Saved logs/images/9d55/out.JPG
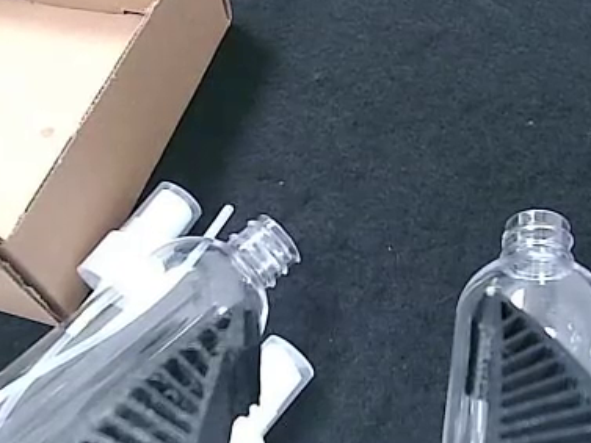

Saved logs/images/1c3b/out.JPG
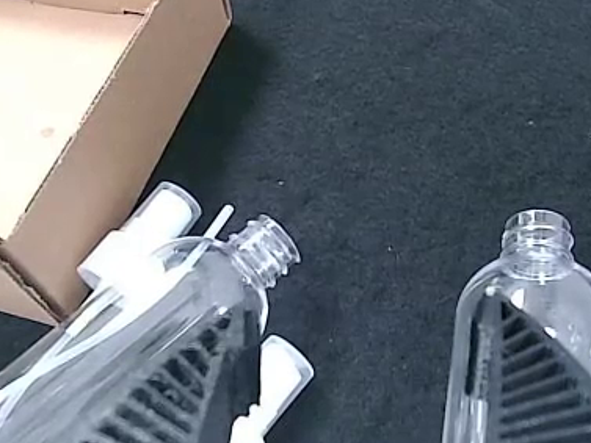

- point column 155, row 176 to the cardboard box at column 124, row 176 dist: 2 cm.
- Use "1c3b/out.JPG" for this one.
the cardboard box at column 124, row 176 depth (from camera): 24 cm.
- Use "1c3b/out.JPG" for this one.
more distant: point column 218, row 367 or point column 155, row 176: Point column 155, row 176.
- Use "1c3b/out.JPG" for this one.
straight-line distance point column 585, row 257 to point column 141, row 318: 14 cm.
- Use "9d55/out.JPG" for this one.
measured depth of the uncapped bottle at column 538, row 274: 18 cm.
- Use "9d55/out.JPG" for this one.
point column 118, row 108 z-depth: 23 cm.
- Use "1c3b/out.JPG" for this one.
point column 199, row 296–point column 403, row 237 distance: 7 cm.
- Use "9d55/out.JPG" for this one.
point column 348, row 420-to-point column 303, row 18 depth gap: 10 cm.
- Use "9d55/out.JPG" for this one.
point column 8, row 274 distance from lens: 21 cm.
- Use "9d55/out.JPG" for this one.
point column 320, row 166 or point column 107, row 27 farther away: Point column 107, row 27.
